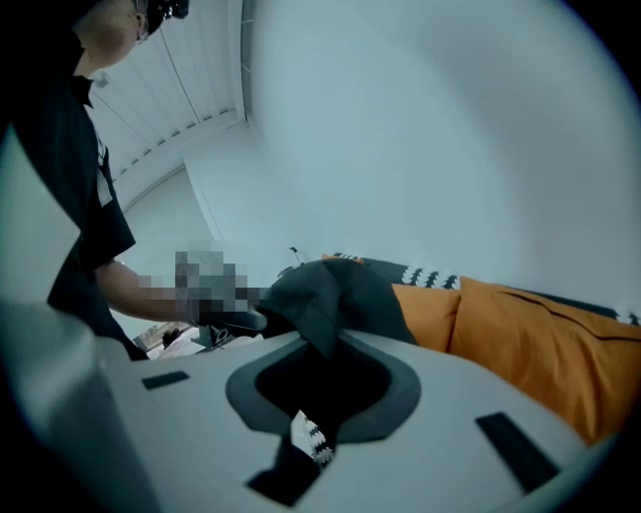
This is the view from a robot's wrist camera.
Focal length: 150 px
closest to lens, the surface at (x=436, y=270) or the surface at (x=242, y=136): the surface at (x=436, y=270)
the surface at (x=403, y=210) distance to camera: 48.1 centimetres
farther from lens, the surface at (x=414, y=182) or the surface at (x=299, y=115): the surface at (x=299, y=115)
depth of the surface at (x=251, y=144): 158.2 centimetres
viewer distance to the surface at (x=259, y=278): 179.2 centimetres
